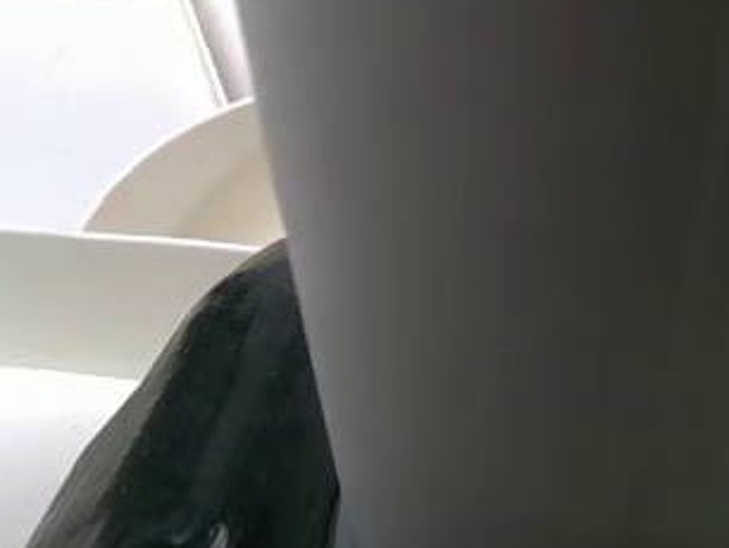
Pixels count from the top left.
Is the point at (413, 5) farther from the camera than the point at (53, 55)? no
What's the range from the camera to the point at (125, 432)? roughly 6.5 cm
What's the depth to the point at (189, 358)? roughly 6.7 cm
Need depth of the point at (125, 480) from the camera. roughly 6.2 cm
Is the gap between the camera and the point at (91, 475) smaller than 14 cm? yes
